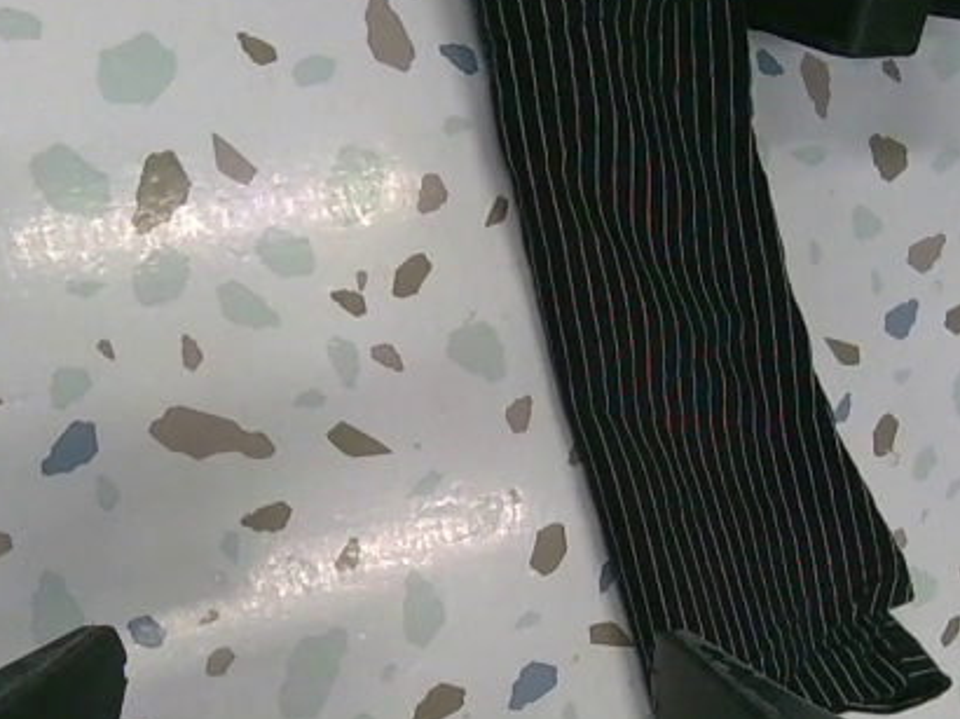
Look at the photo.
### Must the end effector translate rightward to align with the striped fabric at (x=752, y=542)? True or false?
true

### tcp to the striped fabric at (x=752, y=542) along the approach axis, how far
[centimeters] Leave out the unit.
10.3

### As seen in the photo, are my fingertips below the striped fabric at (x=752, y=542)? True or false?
true

